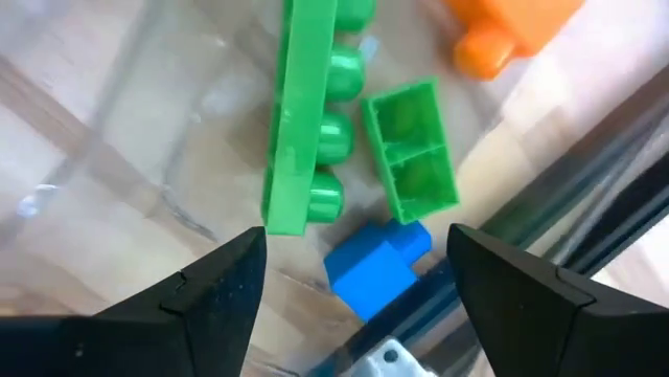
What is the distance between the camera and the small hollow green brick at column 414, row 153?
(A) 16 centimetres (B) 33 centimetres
A
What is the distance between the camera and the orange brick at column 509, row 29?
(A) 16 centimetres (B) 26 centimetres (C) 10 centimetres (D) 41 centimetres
A
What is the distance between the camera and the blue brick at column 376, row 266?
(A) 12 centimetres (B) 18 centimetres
B
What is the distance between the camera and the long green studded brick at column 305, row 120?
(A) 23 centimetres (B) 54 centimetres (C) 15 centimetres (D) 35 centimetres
C
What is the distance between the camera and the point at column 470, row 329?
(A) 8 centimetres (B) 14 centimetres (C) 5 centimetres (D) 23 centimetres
D
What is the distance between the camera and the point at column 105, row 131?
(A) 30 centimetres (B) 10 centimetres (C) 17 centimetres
C
